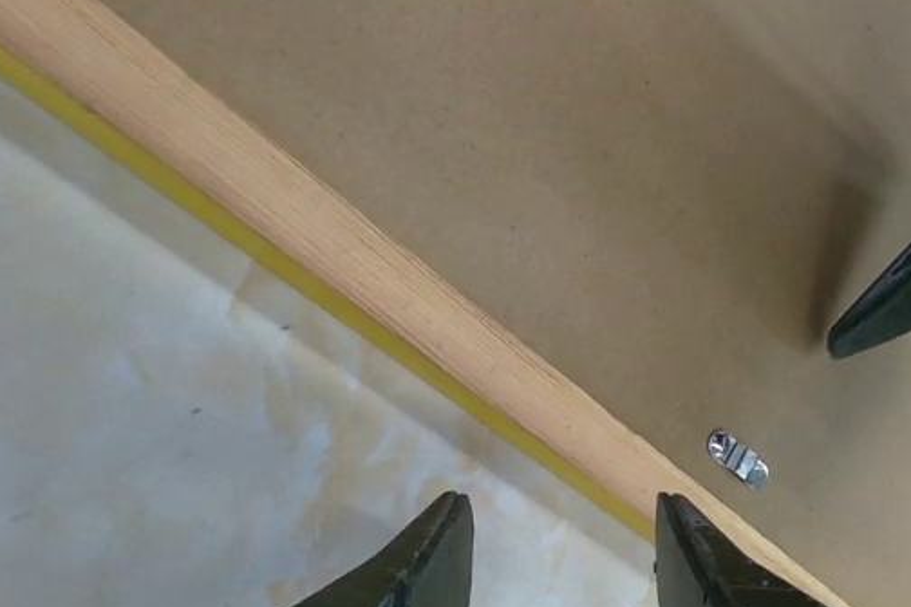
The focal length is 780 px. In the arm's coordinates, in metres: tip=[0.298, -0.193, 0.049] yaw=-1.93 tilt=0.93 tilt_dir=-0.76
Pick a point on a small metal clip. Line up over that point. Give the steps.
Small metal clip: pixel (732, 454)
Where the gripper would land: (490, 492)
Error right in the image ≈ 0.065 m
Error up in the image ≈ 0.006 m
Image right, in the arm's axes = (cos(yaw), sin(yaw)) = (cos(-1.93), sin(-1.93)) = (-0.352, -0.936)
Image up, in the arm's axes = (-sin(yaw), cos(yaw)) = (0.936, -0.352)
Move = error right × image right + error up × image up = 0.065 × (-0.352, -0.936) + 0.006 × (0.936, -0.352) = (-0.017, -0.063) m
New position = tip + move = (0.298, -0.193) + (-0.017, -0.063) = (0.281, -0.256) m
Length of the move = √((-0.017)² + (-0.063)²) = 0.065 m
Lined up before moving (within 0.02 m)? 0.065 ≥ 0.02, so no
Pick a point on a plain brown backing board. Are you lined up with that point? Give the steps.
Plain brown backing board: pixel (658, 156)
Where the gripper would land: (490, 492)
Error right in the image ≈ 0.038 m
Error up in the image ≈ 0.080 m
Image right, in the arm's axes = (cos(yaw), sin(yaw)) = (cos(-1.93), sin(-1.93)) = (-0.352, -0.936)
Image up, in the arm's axes = (-sin(yaw), cos(yaw)) = (0.936, -0.352)
Move = error right × image right + error up × image up = 0.038 × (-0.352, -0.936) + 0.080 × (0.936, -0.352) = (0.062, -0.064) m
New position = tip + move = (0.298, -0.193) + (0.062, -0.064) = (0.360, -0.257) m
Length of the move = √(0.062² + (-0.064)²) = 0.089 m
Lined up (within 0.02 m)? 0.089 ≥ 0.02, so no
